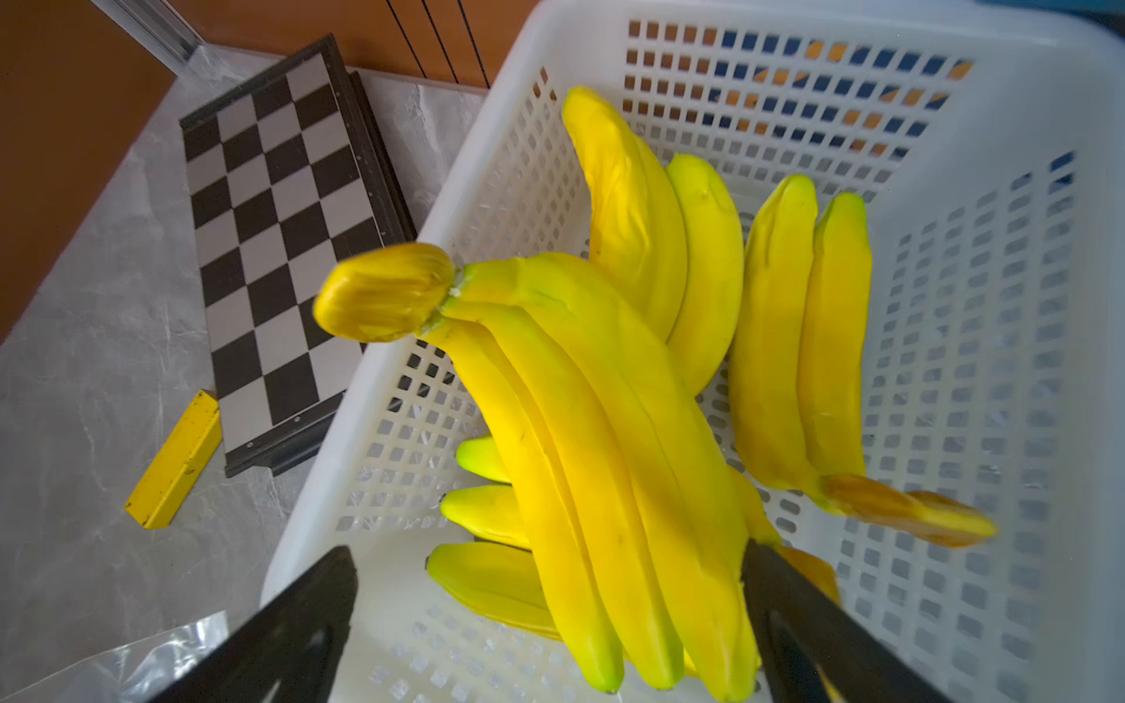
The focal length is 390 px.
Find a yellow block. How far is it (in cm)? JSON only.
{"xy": [170, 477], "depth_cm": 28.8}
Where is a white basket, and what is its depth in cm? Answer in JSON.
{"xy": [978, 154], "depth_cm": 19.4}
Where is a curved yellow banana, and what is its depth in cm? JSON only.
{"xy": [564, 396], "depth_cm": 13.9}
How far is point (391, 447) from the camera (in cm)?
18.9
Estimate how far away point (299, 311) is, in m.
0.28
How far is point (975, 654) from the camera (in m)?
0.13
